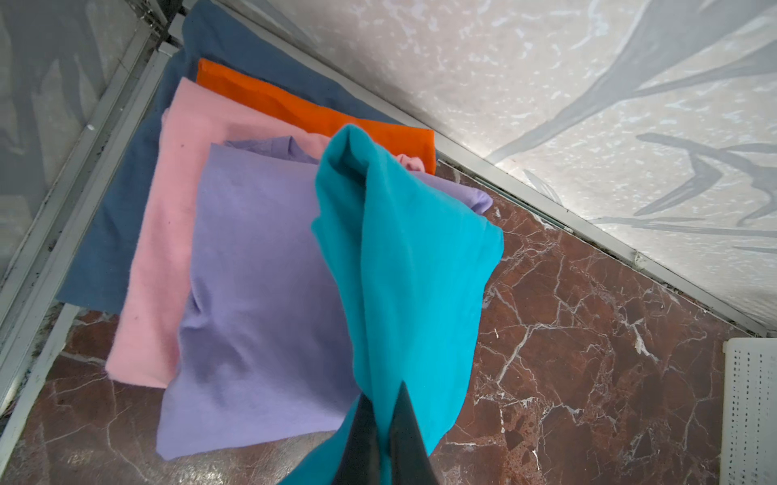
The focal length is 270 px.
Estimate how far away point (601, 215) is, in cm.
40.0
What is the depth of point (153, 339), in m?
0.174
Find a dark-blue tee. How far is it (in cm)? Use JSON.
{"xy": [126, 210], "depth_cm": 19.8}
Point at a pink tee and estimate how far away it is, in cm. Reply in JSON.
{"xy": [168, 210], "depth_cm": 17.6}
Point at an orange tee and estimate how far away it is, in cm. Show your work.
Position in the image: (302, 105)
Endpoints: (197, 72), (435, 153)
Span in the image = sqrt((435 - 197)^2 + (153 - 72)^2) = 251 px
True span ≈ 20.3 cm
Distance from the camera = focal length * true span / span in the image = 270 * 20.3 / 251 = 21.8 cm
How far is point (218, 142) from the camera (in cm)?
18.9
